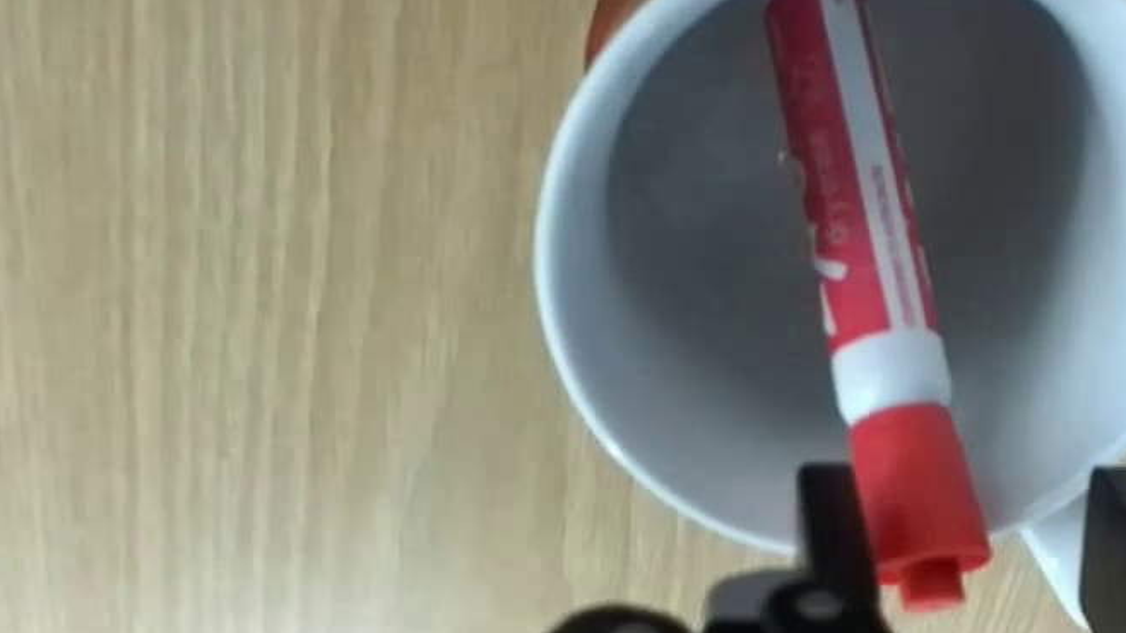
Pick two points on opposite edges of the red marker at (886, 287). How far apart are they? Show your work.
Actual span ≈ 1.6 cm
Edges: (822, 302), (927, 279)
Apparent span = sqrt((927 - 822)^2 + (302 - 279)^2) = 107 px
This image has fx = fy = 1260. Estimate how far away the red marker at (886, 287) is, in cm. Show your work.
Depth = focal length * actual span / apparent span = 1260 * 1.6 / 107 = 18.8 cm
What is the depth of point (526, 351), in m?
0.275
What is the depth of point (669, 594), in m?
0.308
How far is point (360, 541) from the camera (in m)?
0.298
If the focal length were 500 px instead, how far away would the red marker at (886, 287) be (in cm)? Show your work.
Depth = focal length * actual span / apparent span = 500 * 1.6 / 107 = 7.5 cm
